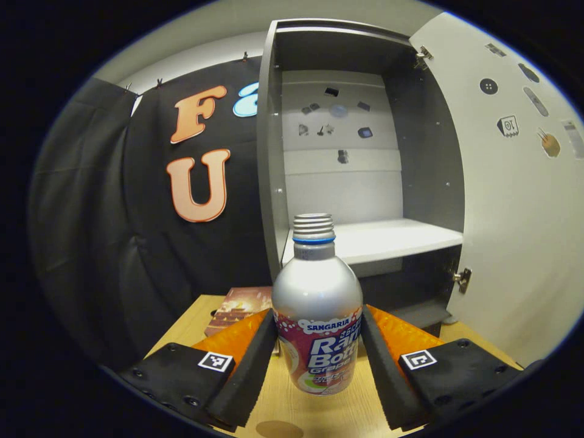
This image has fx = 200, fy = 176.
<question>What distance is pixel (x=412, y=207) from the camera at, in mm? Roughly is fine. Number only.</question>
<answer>491</answer>
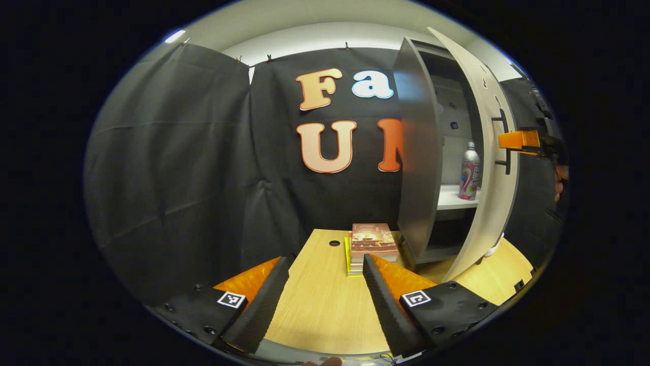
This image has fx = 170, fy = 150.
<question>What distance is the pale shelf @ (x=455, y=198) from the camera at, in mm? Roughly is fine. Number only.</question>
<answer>407</answer>
